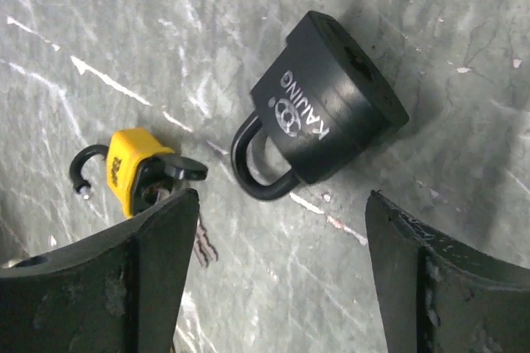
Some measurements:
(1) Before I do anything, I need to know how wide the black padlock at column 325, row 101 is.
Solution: About 5.3 cm.
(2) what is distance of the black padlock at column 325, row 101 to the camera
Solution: The black padlock at column 325, row 101 sits about 13.7 cm away.
